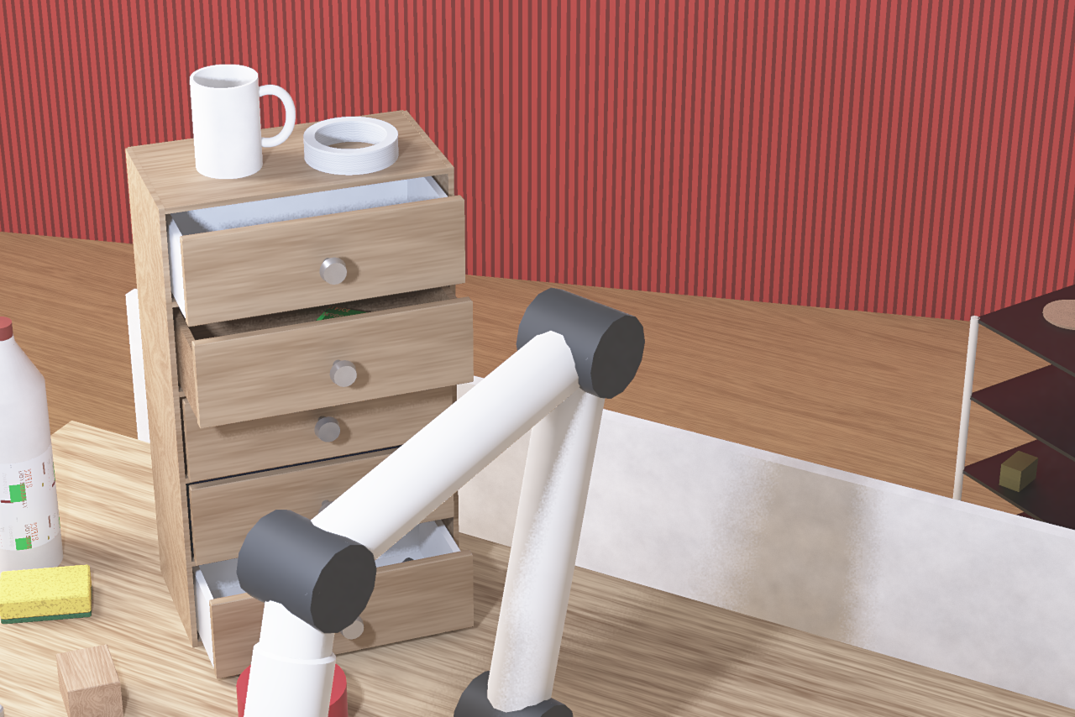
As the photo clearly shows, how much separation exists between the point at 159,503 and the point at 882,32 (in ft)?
8.325

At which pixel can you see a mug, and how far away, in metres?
(232, 120), 2.455 metres

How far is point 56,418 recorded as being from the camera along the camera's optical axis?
15.510 feet

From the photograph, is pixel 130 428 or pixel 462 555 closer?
pixel 462 555

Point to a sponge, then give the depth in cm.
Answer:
(45, 594), 270.5 cm

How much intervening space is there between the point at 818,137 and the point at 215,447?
2.657 m

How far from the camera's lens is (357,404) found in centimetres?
258.7

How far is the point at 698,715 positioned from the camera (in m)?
2.562

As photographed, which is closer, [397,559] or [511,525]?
[397,559]

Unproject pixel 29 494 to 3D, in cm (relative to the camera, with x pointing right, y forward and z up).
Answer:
(-57.6, 274.0, -15.4)

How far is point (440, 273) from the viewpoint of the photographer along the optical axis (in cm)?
249.1

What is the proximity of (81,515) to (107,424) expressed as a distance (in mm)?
1821

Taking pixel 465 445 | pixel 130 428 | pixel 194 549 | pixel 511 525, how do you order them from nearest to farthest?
pixel 465 445
pixel 194 549
pixel 511 525
pixel 130 428

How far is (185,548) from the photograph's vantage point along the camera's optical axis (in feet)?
8.553

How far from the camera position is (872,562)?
279.9 cm

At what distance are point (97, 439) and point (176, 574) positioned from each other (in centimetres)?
43.3

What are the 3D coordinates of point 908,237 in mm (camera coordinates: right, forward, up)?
(775, 5046, 254)

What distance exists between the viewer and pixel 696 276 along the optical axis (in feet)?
17.014

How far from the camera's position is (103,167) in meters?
5.350
